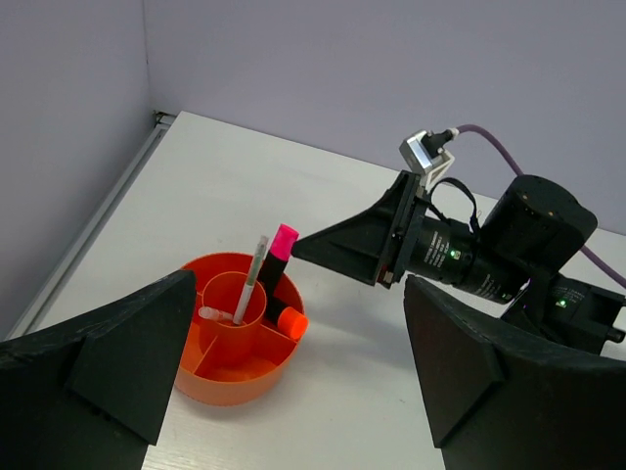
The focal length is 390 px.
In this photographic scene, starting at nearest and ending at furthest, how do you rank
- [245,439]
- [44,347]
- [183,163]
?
1. [44,347]
2. [245,439]
3. [183,163]

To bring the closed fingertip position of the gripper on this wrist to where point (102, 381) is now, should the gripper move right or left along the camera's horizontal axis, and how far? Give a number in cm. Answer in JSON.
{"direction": "left", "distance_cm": 4.1}

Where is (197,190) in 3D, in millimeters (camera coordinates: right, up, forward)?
(-183, 76, 607)

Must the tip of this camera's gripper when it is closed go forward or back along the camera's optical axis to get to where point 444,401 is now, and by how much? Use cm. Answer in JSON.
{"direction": "back", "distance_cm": 4.8}

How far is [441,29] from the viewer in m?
0.570

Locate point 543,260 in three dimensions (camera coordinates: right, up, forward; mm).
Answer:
(187, -18, 310)

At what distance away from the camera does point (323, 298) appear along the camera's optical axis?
1.759 feet

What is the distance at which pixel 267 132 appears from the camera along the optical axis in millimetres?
742

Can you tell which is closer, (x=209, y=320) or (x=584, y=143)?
(x=209, y=320)

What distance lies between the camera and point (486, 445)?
7.8cm

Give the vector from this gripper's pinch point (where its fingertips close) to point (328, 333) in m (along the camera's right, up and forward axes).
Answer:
(0.026, -0.107, 0.354)

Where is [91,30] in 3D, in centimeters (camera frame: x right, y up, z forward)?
(-27.5, 25.8, 47.1)

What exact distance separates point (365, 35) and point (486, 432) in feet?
2.045

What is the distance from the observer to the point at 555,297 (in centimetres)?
32.0

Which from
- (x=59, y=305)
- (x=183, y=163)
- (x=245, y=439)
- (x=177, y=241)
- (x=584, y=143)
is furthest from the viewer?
(x=584, y=143)

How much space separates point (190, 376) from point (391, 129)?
54.6cm

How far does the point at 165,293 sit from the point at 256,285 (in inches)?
10.20

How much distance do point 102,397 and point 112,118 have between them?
1.957 ft

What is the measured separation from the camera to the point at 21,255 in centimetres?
43.4

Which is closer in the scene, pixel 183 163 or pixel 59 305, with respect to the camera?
pixel 59 305

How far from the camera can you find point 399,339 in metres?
0.523

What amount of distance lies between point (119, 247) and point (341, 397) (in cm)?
34.5

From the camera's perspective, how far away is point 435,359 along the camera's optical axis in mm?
109

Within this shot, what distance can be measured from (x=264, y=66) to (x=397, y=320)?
0.464 m

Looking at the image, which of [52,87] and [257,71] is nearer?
[52,87]

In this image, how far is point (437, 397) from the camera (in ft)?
0.352

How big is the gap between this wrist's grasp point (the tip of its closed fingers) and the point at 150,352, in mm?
59
